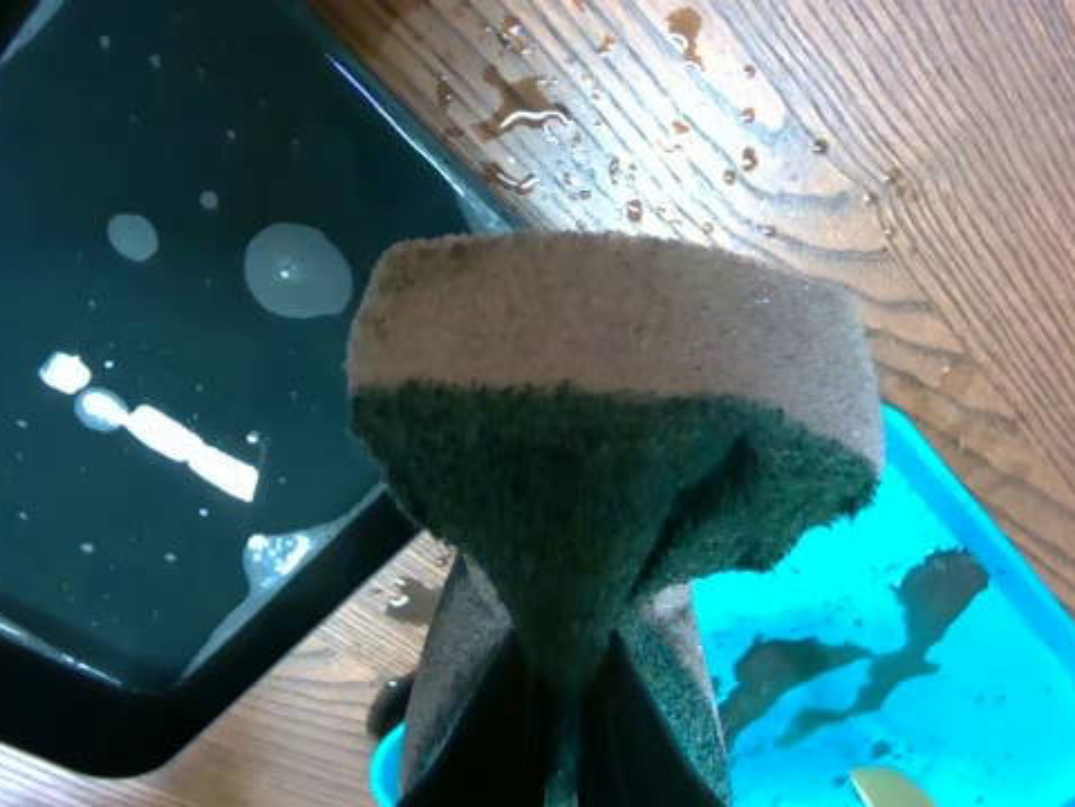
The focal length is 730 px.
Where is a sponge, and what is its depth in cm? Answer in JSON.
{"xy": [614, 384], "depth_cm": 6.5}
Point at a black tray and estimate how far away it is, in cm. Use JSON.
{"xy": [81, 586], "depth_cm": 28.0}
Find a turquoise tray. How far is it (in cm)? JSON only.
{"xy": [903, 657], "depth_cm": 37.3}
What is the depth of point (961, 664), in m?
0.38
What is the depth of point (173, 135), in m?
0.21
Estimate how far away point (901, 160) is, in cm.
25.7
